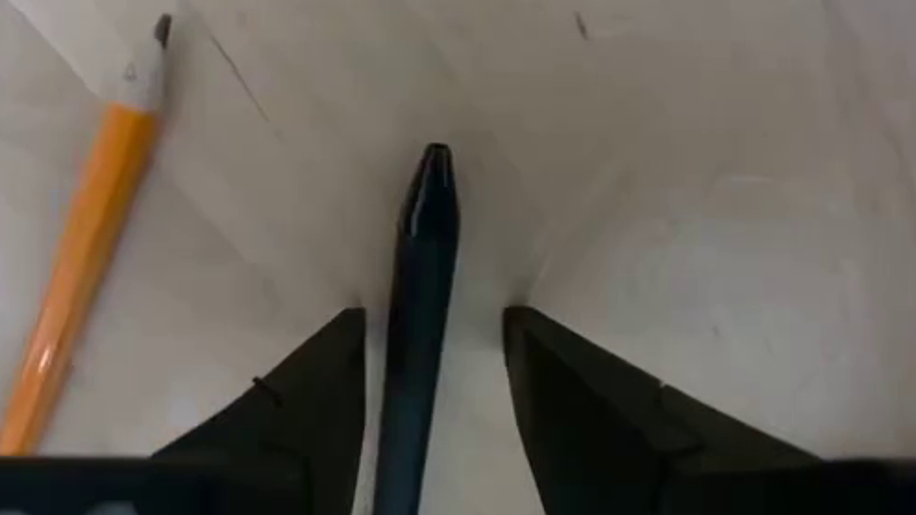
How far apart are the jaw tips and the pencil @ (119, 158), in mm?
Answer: It measures 61 millimeters.
